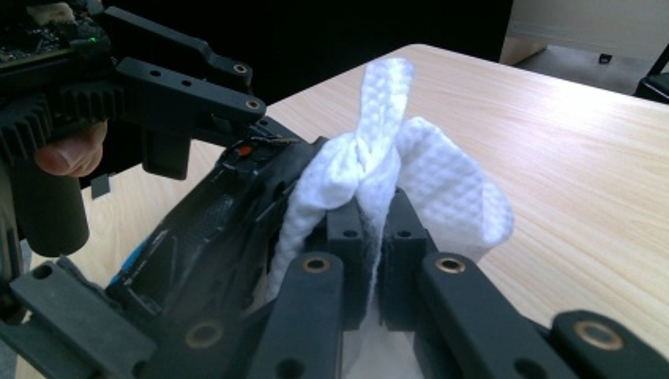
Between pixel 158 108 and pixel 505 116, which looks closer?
pixel 158 108

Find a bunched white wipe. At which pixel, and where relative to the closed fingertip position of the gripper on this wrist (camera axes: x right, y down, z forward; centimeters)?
(379, 182), offset (0.3, -0.8, -2.3)

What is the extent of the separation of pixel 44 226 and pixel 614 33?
171.2 cm

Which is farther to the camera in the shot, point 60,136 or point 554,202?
point 554,202

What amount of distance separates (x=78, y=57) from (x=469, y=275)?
120mm

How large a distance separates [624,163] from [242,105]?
0.331m

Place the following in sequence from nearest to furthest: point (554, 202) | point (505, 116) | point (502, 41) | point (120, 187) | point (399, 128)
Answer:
point (399, 128) < point (554, 202) < point (505, 116) < point (120, 187) < point (502, 41)

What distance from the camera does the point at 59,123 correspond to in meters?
0.108

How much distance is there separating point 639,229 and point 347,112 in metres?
0.313

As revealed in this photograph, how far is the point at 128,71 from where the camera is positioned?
4.34 inches

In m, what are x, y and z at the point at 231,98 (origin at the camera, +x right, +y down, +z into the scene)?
(-0.036, -0.032, 0.122)

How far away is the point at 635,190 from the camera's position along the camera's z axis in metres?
0.269

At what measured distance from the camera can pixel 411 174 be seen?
0.098 m

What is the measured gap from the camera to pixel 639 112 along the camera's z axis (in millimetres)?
341

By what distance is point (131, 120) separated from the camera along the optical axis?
12.1cm

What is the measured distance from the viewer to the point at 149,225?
1.143 feet

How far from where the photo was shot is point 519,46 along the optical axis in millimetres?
1654

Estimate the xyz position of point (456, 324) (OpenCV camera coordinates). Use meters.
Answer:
(0.019, 0.021, 0.052)
